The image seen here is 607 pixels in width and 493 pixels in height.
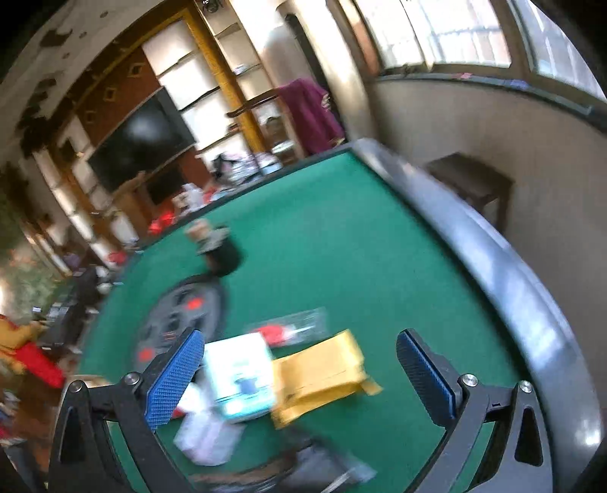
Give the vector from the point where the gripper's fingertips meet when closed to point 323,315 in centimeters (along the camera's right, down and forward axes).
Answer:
(2.3, 2.0, 10.9)

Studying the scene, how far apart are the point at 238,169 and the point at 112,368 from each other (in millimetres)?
1677

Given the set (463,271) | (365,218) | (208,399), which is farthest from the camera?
(365,218)

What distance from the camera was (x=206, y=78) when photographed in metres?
1.47

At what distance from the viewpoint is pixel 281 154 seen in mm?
1150

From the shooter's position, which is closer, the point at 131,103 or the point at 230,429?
the point at 230,429

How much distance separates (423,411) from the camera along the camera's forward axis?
0.13 m

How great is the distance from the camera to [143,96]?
1410mm

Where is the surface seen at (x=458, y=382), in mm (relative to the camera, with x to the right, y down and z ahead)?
(57, 43, 61)

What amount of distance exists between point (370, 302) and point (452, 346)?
96 millimetres

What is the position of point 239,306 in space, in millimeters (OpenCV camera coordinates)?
(-79, 59, 297)

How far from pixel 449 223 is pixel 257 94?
2.05 metres

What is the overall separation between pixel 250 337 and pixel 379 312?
12.7 cm

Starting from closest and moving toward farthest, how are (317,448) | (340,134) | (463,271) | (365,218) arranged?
(317,448), (463,271), (365,218), (340,134)

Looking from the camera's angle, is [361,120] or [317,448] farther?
[361,120]

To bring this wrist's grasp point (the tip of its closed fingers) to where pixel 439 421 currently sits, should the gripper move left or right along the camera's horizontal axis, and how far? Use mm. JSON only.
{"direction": "right", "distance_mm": 48}

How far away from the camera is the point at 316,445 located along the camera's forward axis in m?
0.12

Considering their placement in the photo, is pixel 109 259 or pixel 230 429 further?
pixel 109 259

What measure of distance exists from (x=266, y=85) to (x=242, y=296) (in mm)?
2014

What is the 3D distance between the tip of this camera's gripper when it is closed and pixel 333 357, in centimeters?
6.2

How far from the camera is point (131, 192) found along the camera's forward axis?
0.97 meters

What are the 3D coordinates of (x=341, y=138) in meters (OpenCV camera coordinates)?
(0.209, -0.619, 1.042)

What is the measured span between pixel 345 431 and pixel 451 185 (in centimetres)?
97.3

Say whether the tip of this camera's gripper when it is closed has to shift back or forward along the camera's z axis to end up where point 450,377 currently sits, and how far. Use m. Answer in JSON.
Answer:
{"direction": "back", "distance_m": 0.067}

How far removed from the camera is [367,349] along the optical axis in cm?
19.2

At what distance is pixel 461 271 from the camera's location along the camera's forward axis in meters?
0.20

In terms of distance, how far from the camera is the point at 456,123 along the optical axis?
0.80m
